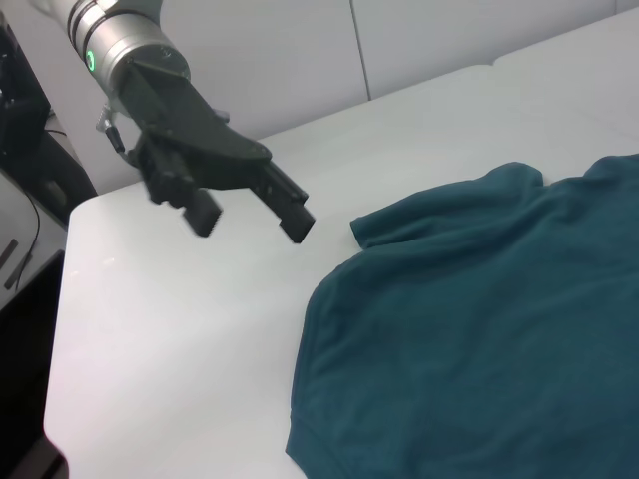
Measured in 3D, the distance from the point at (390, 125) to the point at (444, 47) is 15.3 centimeters.
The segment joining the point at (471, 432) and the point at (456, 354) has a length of 6.5 centimeters.
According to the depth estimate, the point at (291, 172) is 72.4 centimeters from the camera.
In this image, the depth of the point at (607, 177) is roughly 54.2 centimeters.
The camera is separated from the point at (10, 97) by 139.7 centimeters.
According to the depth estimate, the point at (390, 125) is 76.0 centimeters from the camera.
